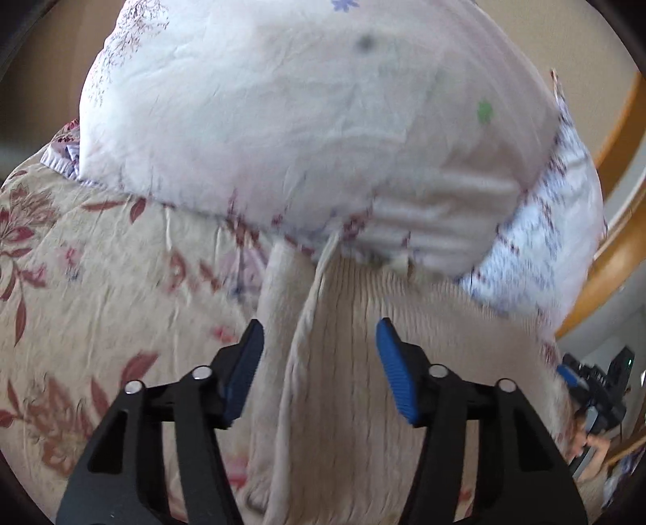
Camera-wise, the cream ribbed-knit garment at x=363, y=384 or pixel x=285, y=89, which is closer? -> pixel x=285, y=89
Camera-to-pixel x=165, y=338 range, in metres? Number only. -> 0.134
